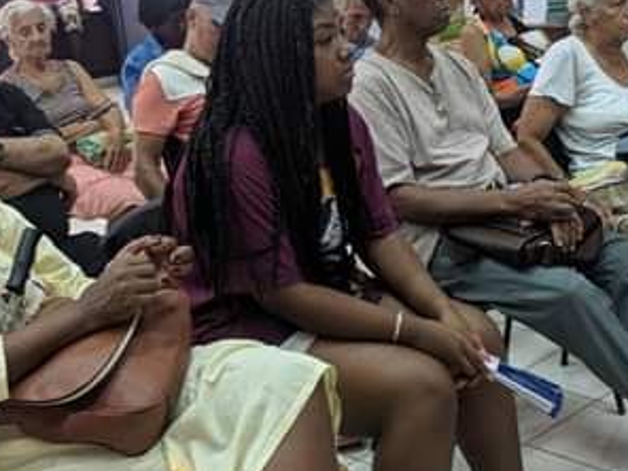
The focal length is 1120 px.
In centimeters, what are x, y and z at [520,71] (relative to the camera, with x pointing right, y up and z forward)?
(75, 60, 399)

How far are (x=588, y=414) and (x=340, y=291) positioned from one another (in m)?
1.13

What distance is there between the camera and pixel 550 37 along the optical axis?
518cm

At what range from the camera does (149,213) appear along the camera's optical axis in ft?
8.44

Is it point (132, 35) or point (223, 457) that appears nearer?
point (223, 457)

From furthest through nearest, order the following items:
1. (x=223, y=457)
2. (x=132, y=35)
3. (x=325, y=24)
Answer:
(x=132, y=35) → (x=325, y=24) → (x=223, y=457)

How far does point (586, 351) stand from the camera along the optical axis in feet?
7.76

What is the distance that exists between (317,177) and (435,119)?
2.00 feet

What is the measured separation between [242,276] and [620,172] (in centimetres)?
135

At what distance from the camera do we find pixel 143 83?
3131 mm

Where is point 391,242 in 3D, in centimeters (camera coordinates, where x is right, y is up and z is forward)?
(16, -1, 223)

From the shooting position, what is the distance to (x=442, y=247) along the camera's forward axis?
8.16 ft

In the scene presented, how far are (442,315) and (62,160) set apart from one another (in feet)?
3.98

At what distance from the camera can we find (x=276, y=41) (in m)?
2.01

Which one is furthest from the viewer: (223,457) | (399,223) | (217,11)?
(217,11)

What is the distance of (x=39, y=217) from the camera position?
9.59ft

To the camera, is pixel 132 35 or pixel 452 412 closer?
pixel 452 412

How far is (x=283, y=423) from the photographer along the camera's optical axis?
1721 millimetres

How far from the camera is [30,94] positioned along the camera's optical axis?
348 centimetres

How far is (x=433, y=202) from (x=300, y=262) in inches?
19.4

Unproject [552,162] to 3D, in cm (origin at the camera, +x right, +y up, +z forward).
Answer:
(64, 20, 295)

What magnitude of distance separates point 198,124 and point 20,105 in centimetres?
112

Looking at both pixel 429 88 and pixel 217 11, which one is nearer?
pixel 429 88
